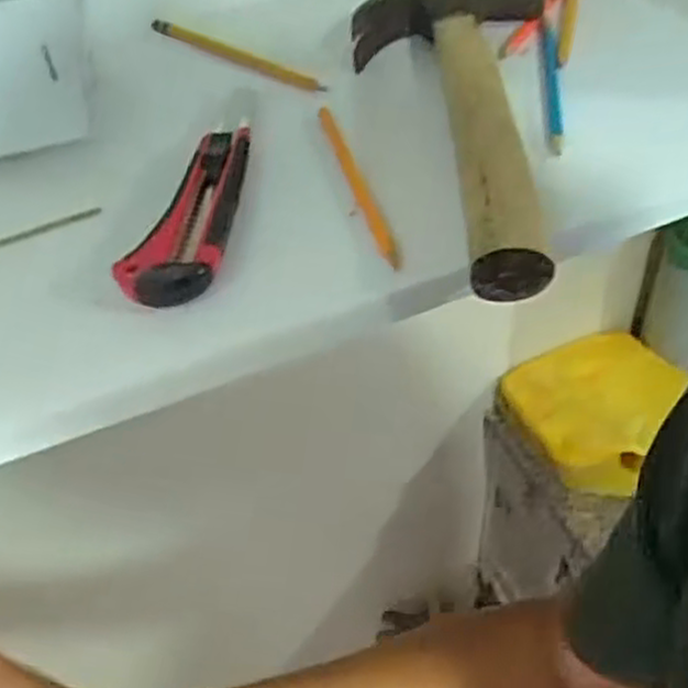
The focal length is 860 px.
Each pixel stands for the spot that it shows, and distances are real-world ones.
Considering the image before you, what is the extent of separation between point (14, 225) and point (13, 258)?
0.023 metres

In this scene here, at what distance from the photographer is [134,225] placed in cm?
45.5

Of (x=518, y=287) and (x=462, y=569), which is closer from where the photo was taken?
(x=518, y=287)

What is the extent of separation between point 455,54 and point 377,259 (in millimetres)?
155

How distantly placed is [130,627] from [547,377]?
24.98 inches

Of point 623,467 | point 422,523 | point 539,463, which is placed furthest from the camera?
point 422,523

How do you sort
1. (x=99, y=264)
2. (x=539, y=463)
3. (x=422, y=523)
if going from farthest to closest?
(x=422, y=523)
(x=539, y=463)
(x=99, y=264)

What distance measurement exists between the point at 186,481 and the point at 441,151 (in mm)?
605

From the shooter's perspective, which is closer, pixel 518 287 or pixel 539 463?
pixel 518 287

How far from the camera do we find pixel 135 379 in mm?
380

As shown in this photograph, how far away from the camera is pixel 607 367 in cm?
108.2

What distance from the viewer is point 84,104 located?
47.4cm

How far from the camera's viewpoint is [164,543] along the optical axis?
1097 mm

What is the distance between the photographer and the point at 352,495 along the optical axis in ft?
3.955

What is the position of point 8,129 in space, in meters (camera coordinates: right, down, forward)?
(-0.181, -0.116, 0.470)

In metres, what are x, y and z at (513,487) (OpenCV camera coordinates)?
(0.249, 0.210, 1.251)

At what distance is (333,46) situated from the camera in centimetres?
58.6

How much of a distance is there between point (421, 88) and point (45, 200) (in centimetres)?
25.6

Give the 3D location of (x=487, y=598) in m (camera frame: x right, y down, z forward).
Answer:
(0.237, 0.420, 1.405)

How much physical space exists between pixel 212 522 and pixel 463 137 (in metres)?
0.806

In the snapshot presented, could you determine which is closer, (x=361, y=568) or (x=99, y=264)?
(x=99, y=264)

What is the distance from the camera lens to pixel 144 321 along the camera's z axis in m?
0.399

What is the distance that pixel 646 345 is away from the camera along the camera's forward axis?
3.603ft
